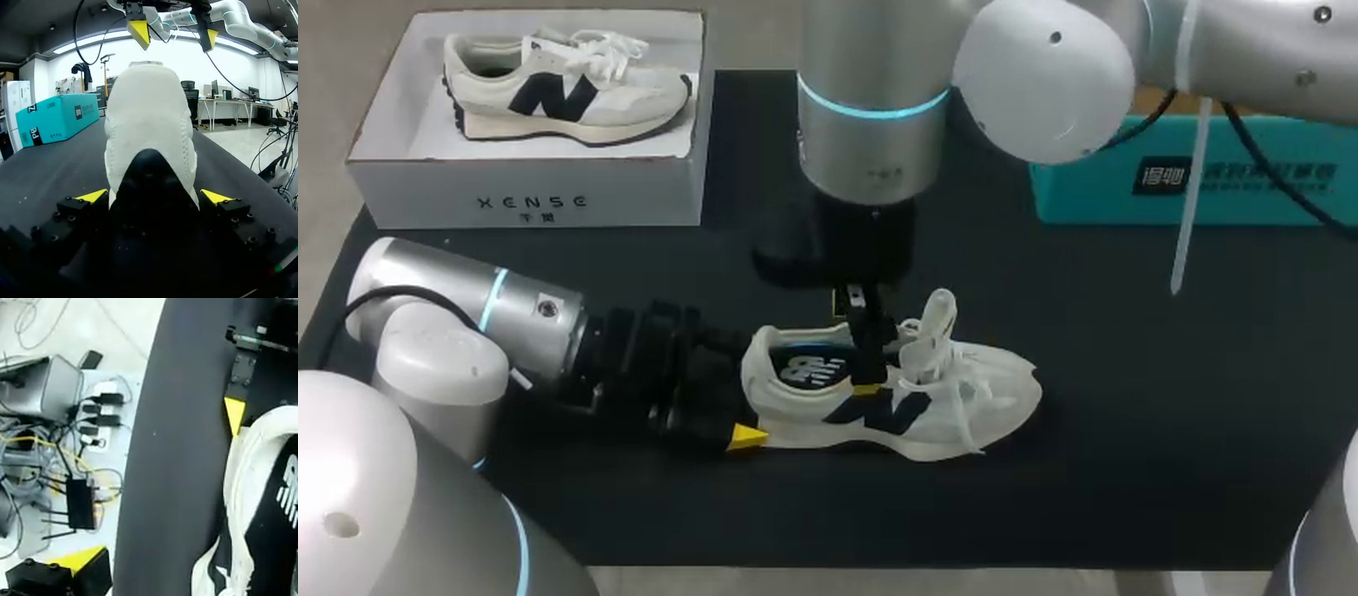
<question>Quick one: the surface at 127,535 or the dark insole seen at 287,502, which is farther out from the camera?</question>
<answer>the surface at 127,535</answer>
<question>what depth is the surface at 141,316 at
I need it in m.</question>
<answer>about 1.164 m</answer>
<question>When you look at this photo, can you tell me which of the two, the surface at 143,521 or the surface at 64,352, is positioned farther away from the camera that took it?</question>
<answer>the surface at 64,352</answer>
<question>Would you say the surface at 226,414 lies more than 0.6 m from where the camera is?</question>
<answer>nope</answer>
